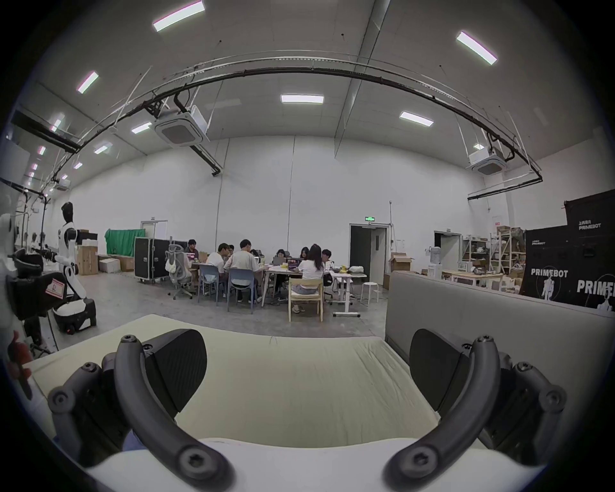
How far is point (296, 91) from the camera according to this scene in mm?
3897

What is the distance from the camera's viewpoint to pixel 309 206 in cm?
611.2

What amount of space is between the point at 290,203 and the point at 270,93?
11.977ft

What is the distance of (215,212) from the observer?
5957mm

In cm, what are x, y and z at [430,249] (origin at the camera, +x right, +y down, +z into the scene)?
(320.9, 8.6, 404.9)

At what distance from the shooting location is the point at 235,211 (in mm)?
5994

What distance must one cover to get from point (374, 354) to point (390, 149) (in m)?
7.694

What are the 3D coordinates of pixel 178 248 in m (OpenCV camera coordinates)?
(-2.694, 0.042, 3.193)

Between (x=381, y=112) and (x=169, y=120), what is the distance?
223.24 inches

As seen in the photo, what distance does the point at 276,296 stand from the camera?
14.090ft

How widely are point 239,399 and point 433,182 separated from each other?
8862 mm

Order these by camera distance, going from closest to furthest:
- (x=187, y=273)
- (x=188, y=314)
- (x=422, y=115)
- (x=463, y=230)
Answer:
1. (x=188, y=314)
2. (x=187, y=273)
3. (x=422, y=115)
4. (x=463, y=230)

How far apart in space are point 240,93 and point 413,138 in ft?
20.573

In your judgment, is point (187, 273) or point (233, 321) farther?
point (187, 273)

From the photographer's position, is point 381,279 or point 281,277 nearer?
point 281,277

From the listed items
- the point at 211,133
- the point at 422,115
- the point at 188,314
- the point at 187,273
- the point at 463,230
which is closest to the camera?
the point at 188,314

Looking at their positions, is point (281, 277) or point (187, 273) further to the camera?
point (281, 277)

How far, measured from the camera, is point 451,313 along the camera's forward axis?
1.840ft

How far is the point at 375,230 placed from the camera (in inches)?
266.80

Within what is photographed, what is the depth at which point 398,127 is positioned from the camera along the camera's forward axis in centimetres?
504.1

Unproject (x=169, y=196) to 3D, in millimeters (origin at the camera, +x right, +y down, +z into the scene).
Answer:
(-5582, -2023, 5859)

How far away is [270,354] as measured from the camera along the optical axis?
3.161ft

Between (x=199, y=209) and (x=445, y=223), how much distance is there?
32.616 feet
